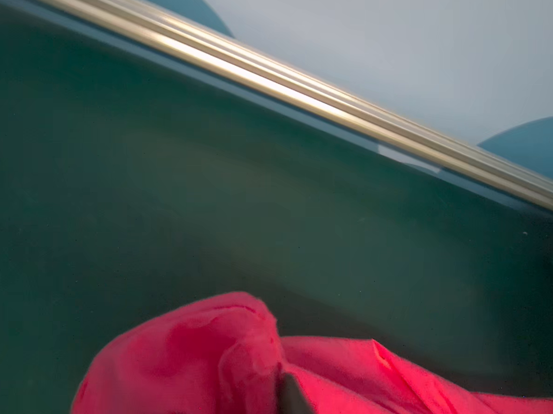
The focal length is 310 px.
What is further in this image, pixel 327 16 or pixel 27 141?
pixel 327 16

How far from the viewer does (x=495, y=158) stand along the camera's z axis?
53.2 cm

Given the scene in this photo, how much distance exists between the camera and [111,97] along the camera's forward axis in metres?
0.35

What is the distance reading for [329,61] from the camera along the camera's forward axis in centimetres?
41.3

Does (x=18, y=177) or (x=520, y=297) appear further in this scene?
(x=520, y=297)

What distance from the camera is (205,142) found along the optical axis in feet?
1.28

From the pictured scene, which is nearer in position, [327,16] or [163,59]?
[327,16]

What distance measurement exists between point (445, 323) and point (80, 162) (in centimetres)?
48.4

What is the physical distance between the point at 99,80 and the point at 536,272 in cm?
73.4

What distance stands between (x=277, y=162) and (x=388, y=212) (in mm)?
184

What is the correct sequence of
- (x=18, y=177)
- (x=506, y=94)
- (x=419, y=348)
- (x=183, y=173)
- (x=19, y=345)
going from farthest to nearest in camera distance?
(x=506, y=94) > (x=419, y=348) > (x=183, y=173) > (x=18, y=177) > (x=19, y=345)

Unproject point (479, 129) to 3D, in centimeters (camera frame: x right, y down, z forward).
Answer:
(29.4, -10.7, 49.9)

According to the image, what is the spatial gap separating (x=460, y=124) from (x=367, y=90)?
155 mm

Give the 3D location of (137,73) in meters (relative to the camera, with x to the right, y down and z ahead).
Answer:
(-0.184, -0.163, 0.389)

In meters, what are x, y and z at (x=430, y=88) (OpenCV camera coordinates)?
(0.201, -0.147, 0.444)

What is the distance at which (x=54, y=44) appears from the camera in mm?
353

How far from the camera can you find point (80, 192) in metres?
0.29

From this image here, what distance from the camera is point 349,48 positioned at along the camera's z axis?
400 millimetres

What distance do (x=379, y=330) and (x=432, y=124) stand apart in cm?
29.5

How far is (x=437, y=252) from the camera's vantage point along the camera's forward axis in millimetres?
494

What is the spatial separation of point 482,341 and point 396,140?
0.28 meters

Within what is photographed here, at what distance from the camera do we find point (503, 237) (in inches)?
23.18

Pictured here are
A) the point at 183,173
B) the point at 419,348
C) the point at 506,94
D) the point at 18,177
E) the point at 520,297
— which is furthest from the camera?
the point at 520,297
